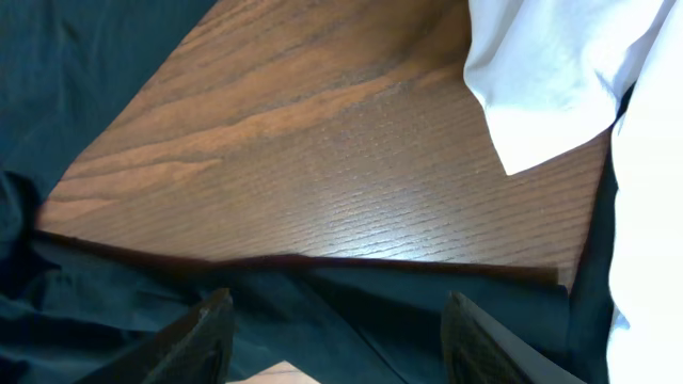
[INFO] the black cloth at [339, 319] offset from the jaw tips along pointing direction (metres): 0.097
